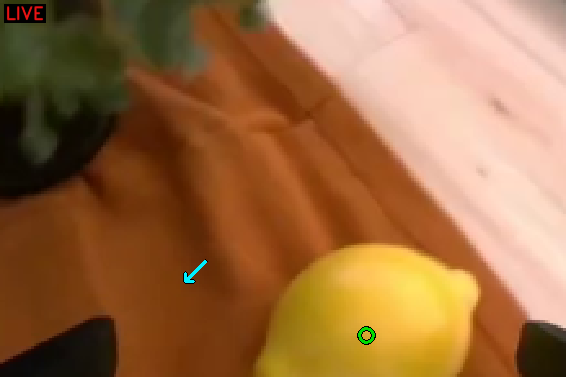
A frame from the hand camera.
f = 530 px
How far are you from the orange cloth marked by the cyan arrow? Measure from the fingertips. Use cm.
approx 5.2cm
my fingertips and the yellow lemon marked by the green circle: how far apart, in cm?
It measures 1.5cm.
